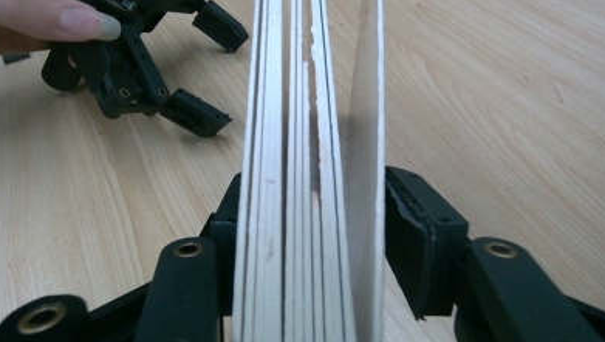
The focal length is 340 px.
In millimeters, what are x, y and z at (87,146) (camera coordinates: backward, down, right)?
(-228, -17, -149)

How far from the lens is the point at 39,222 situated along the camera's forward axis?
195mm

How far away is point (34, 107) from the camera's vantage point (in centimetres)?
25.2

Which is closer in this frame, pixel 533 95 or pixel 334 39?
pixel 533 95

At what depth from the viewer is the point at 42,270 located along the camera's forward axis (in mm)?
178

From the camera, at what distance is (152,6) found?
219 millimetres

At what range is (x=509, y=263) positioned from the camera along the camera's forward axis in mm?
67

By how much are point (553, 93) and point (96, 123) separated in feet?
1.095

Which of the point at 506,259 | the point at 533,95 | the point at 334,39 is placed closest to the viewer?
the point at 506,259

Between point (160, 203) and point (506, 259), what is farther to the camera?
point (160, 203)

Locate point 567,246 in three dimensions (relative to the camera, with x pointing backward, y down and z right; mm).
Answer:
(-181, 41, 141)

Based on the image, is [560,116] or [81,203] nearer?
[81,203]

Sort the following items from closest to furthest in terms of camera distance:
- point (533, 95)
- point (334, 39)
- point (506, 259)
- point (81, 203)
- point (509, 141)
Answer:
point (506, 259), point (81, 203), point (509, 141), point (533, 95), point (334, 39)

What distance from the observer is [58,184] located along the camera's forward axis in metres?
0.210

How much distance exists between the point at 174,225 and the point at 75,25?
115mm

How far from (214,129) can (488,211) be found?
0.172 m

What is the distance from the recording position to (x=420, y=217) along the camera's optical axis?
0.079 metres

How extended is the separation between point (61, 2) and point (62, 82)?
104 millimetres

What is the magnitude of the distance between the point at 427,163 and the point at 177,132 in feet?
0.557

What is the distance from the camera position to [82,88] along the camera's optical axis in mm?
262

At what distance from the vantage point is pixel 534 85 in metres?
0.252

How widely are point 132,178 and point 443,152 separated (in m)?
0.201

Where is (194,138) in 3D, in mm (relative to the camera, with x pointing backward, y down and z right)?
(-229, -22, -75)
